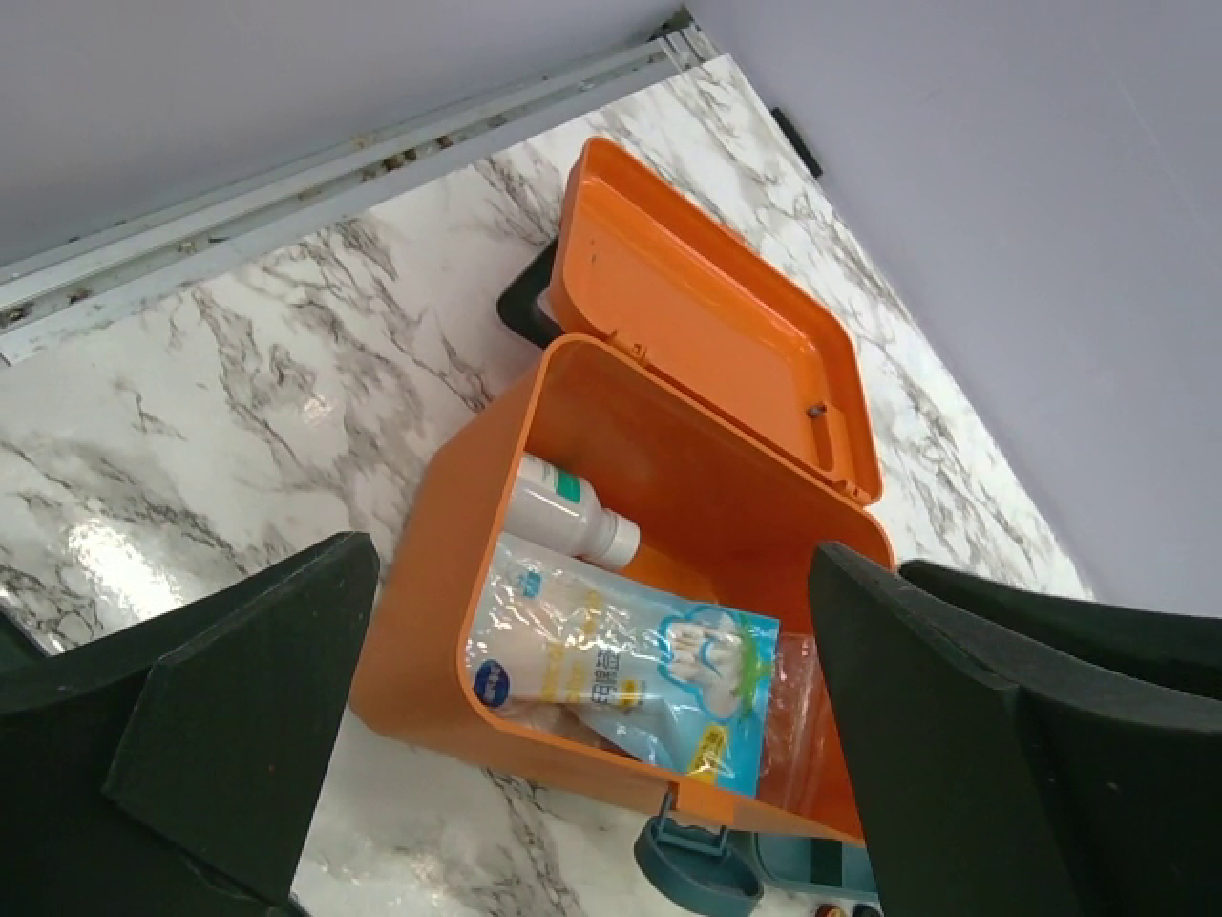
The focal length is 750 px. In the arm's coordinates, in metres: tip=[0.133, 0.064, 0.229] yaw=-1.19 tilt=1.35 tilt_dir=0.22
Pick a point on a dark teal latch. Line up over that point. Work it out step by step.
Dark teal latch: pixel (697, 870)
Going straight down, the gripper lands at: (293, 686)
Offset right in the image ≈ 0.114 m
Offset up in the image ≈ -0.066 m
Image right, in the arm's axes = (cos(yaw), sin(yaw)) = (cos(-1.19), sin(-1.19)) = (0.372, -0.928)
Image up, in the arm's axes = (-sin(yaw), cos(yaw)) = (0.928, 0.372)
Move = offset right * image right + offset up * image up = 0.114 * (0.372, -0.928) + (-0.066) * (0.928, 0.372) = (-0.019, -0.130) m
New position = tip + move = (0.133, 0.064) + (-0.019, -0.130) = (0.114, -0.066) m
Distance to move = sqrt((-0.019)^2 + (-0.130)^2) = 0.131 m
Lined up before the move (within 0.02 m)? 0.131 >= 0.02, so no
